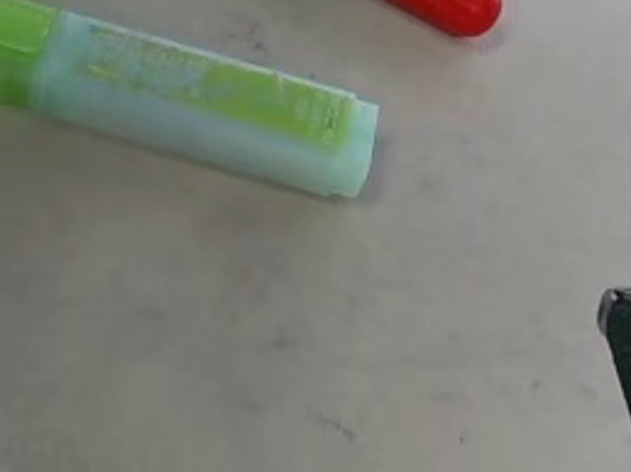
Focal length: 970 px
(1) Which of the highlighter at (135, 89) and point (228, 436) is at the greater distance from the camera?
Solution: highlighter at (135, 89)
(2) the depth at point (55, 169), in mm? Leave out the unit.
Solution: 194
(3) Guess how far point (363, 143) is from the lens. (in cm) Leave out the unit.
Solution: 21.1
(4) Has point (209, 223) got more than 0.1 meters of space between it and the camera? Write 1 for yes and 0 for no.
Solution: 1
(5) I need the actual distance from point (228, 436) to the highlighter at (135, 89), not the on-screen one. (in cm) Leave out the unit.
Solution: 7.7
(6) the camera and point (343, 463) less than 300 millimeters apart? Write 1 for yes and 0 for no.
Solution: 1
